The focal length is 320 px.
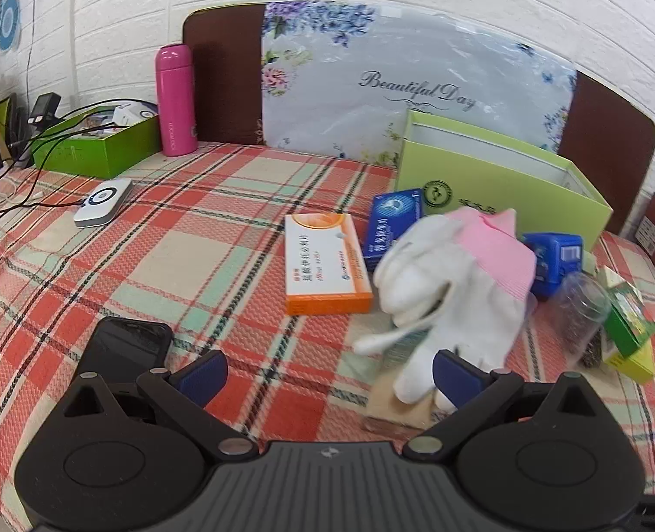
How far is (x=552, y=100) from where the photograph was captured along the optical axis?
1.142ft

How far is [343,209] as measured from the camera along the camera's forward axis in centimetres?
36.4

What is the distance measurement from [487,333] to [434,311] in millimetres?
47

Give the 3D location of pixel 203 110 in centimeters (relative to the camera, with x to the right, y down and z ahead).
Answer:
(-22.7, -28.5, 50.8)

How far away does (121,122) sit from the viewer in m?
0.470

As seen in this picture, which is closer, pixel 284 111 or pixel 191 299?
pixel 191 299

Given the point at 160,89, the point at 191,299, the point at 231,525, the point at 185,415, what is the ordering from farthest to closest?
the point at 160,89 → the point at 191,299 → the point at 185,415 → the point at 231,525

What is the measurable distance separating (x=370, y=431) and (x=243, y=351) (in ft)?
0.340

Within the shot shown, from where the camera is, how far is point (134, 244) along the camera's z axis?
29.4 centimetres

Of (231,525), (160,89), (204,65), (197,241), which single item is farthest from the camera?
(204,65)

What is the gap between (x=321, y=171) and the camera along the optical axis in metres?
0.436

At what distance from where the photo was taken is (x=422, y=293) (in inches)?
8.21

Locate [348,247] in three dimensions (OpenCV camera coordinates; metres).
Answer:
(0.019, -0.016, 0.285)

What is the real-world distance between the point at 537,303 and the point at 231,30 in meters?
0.573

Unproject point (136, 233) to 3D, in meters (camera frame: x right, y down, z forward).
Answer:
(-0.209, -0.036, 0.307)

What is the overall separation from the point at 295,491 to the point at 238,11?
58.0 cm

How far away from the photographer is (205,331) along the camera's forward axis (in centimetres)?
22.7

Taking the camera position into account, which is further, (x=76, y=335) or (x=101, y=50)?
(x=101, y=50)

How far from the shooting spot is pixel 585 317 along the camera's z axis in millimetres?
221

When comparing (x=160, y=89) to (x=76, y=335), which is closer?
(x=76, y=335)

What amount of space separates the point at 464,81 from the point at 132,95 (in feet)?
2.086

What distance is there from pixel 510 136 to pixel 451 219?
27.7 centimetres

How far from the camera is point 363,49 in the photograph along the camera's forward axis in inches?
15.20
